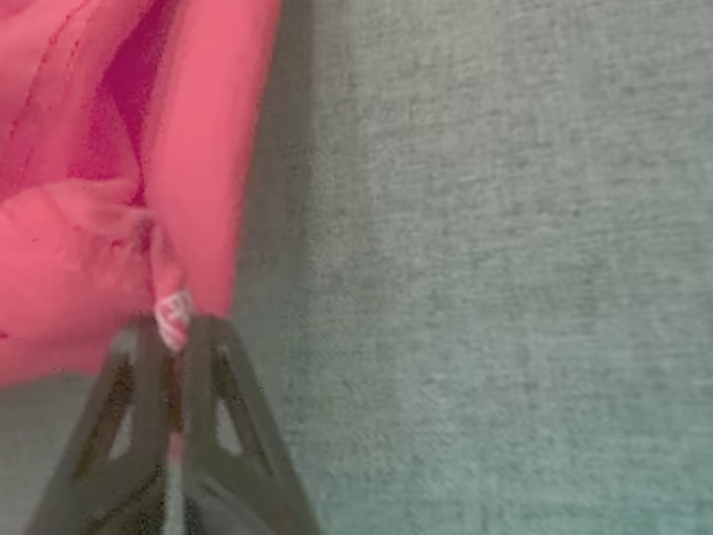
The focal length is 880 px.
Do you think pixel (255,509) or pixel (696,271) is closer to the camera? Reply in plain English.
Of pixel (255,509) and pixel (696,271), the lower depth value goes to pixel (255,509).
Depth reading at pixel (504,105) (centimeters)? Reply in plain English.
The camera sees pixel (504,105) at a depth of 15.7 centimetres.
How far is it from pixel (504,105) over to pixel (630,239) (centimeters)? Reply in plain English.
Between pixel (504,105) and pixel (630,239), the distance is 3.2 centimetres.
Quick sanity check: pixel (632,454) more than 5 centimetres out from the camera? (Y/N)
Y
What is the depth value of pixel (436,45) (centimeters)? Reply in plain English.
Along the camera's viewing axis, pixel (436,45) is 16.7 centimetres out.
